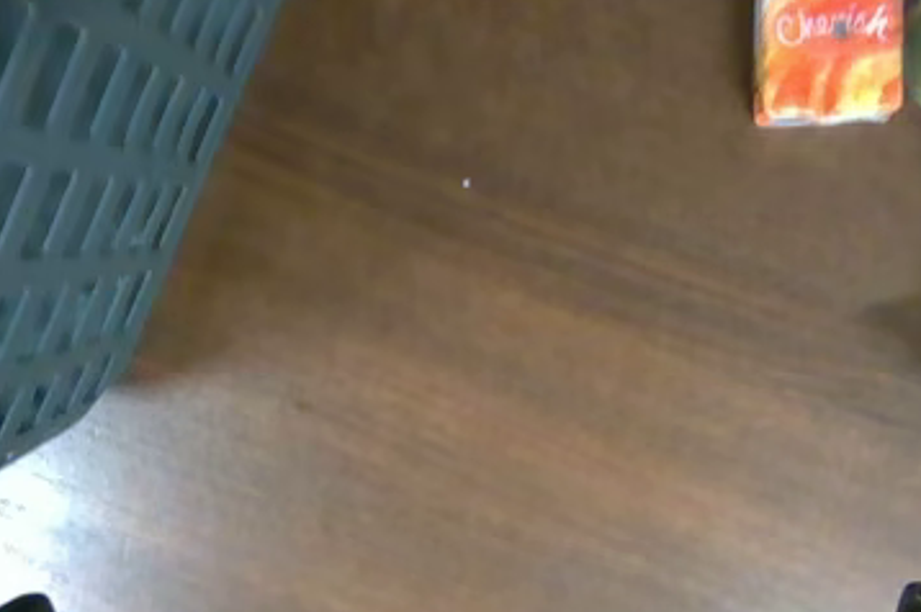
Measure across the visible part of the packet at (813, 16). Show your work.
True span ≈ 5.3 cm
Edges: (756, 15), (900, 20)
Apparent span = √((900 - 756)² + (20 - 15)²) = 144 px
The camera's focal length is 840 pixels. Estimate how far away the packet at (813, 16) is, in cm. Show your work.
Depth = focal length · true span / apparent span = 840 · 5.3 / 144 = 30.9 cm
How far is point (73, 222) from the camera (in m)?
0.242
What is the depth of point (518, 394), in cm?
36.7
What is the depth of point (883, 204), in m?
0.345
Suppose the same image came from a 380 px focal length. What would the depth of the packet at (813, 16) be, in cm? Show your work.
Depth = focal length · true span / apparent span = 380 · 5.3 / 144 = 14.0 cm
